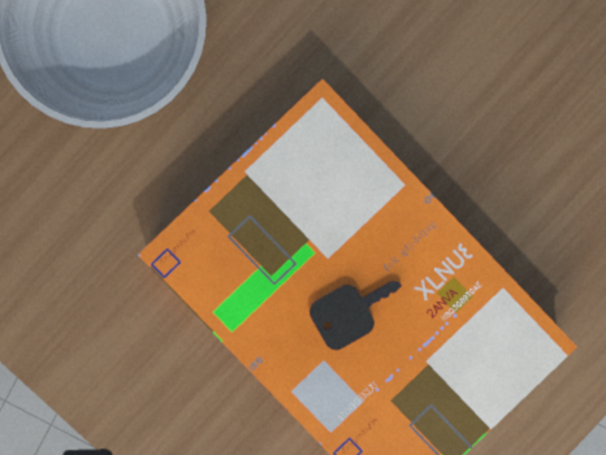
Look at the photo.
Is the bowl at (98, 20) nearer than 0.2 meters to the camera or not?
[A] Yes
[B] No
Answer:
B
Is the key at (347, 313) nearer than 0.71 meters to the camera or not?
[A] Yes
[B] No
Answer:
A
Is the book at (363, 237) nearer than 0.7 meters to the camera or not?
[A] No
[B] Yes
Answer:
B
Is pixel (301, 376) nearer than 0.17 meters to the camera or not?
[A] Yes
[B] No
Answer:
B
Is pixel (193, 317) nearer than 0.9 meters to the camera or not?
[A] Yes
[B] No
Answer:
A
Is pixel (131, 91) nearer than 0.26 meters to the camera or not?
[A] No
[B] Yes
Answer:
A
